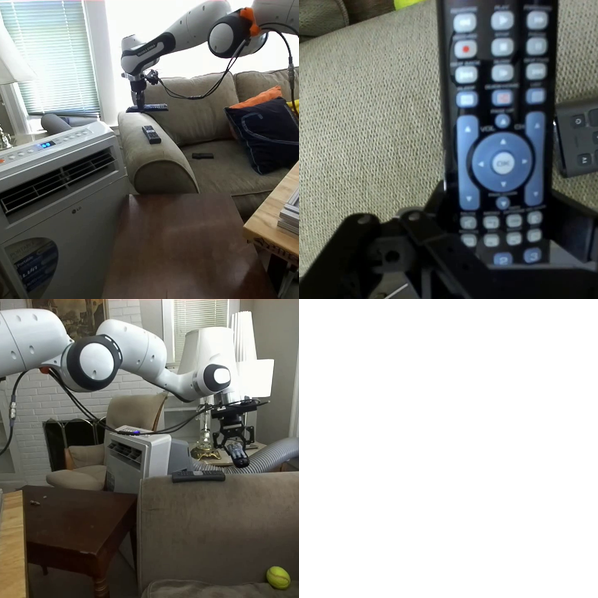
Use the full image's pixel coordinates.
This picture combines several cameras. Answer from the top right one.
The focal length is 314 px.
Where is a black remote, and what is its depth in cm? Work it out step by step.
Location: (503, 163)
Edges: (443, 132), (552, 132)
Size in the image = 552 - 443 = 109 px
True size ~ 5.0 cm
Depth = focal length * true size / size in the image = 314 * 5.0 / 109 = 14.4 cm
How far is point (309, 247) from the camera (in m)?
0.307
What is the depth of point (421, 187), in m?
0.261
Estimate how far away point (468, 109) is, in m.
0.140
